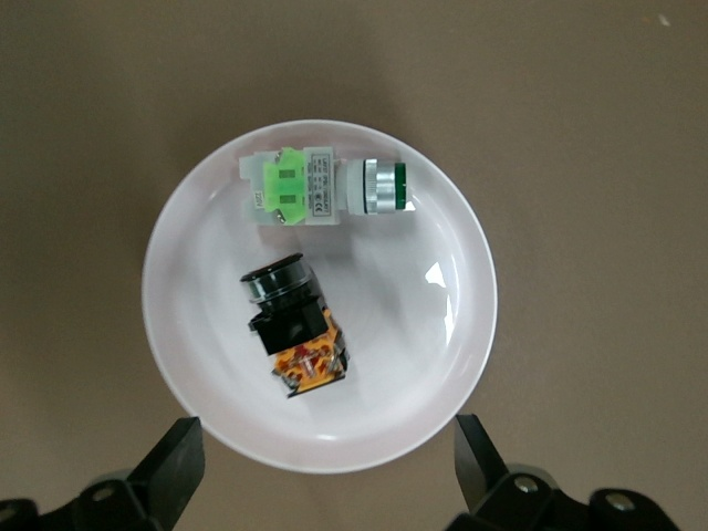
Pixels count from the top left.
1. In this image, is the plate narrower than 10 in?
yes
